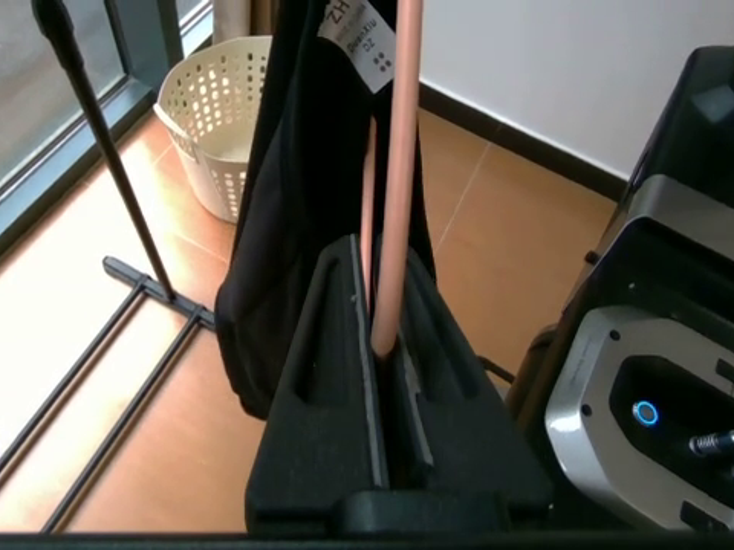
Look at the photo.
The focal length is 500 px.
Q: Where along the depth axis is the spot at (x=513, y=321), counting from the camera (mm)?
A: 1404
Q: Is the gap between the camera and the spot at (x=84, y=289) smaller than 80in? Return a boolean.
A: True
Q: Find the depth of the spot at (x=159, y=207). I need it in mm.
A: 1380
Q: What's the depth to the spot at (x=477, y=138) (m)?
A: 1.724
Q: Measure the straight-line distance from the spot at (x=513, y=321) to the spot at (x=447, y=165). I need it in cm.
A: 56.4
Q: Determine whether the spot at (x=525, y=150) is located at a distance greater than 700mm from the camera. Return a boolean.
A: True
